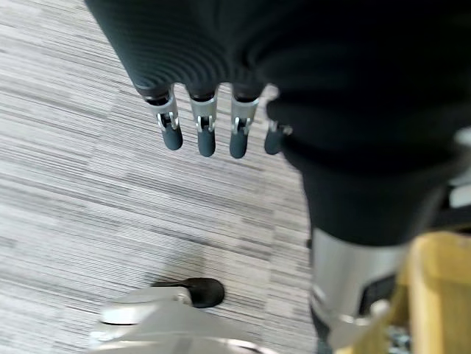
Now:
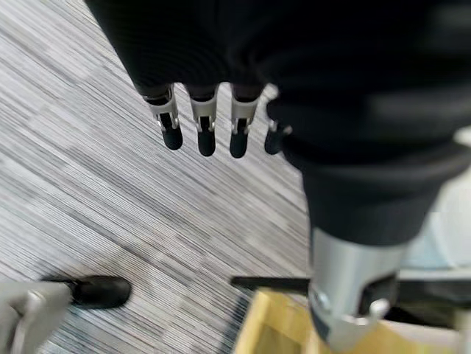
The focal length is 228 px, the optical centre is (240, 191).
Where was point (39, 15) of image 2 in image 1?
[49, 68]
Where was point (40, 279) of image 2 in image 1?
[152, 288]
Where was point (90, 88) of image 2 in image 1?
[120, 116]
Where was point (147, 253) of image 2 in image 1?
[223, 242]
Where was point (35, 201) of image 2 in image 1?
[121, 228]
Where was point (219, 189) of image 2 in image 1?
[264, 165]
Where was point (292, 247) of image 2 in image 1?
hidden
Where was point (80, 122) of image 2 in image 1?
[125, 150]
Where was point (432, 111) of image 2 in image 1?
on the gripper
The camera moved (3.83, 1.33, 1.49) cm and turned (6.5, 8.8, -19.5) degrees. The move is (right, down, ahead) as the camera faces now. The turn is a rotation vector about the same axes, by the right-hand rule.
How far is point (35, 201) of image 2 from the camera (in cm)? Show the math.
Same point in image 1: (121, 228)
Lens distortion: small
Without the rotation = (121, 228) rotated by (-6.5, -8.8, 19.5) degrees = (59, 206)
Parallax in x = 59 − 35 = 24 px
Pixels from centre = 59 − 240 = -181 px
Depth = (focal length × move right − pixels from centre × move ahead) / parallax = (228 × 3.83 − (-181) × 1.49) / 24 = (873.24 − (-269.69)) / 24 = 1142.93 / 24 = 47.6 cm
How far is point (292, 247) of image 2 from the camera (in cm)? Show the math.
Same point in image 1: hidden, so can't triangulate
Depth by eye ≈ 68.9 cm
